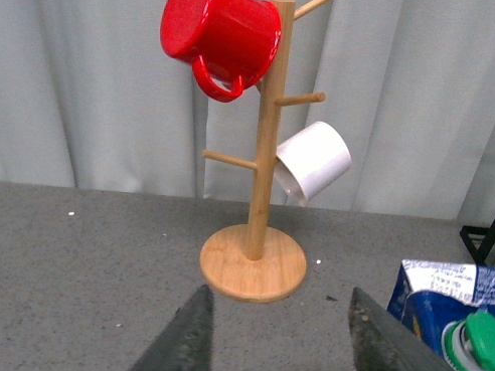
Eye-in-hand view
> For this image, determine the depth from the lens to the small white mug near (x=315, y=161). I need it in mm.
About 401 mm
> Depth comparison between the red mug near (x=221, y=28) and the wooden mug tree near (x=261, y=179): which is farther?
The wooden mug tree
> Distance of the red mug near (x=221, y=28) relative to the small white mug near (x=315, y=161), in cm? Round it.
About 16 cm
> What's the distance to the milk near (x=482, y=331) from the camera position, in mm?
About 170 mm
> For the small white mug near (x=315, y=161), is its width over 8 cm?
No
